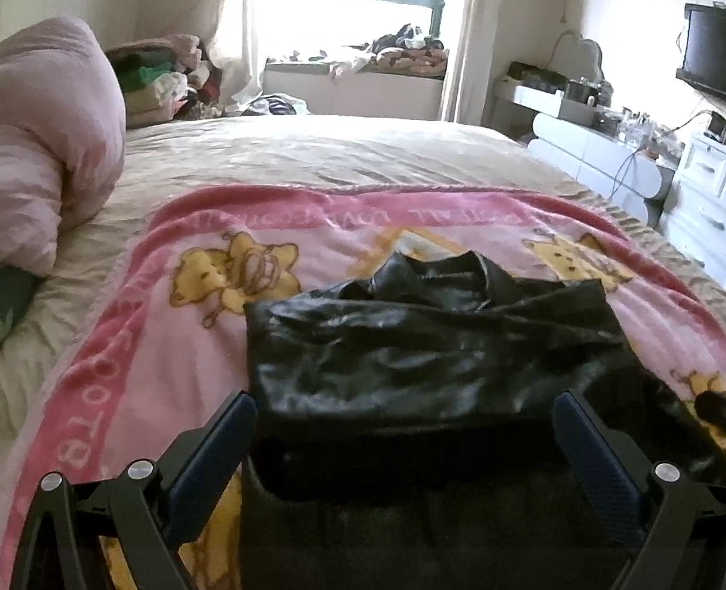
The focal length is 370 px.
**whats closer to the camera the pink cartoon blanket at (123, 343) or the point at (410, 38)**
The pink cartoon blanket at (123, 343)

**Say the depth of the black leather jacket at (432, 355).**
~0.34 m

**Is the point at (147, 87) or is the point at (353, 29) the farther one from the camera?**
The point at (353, 29)

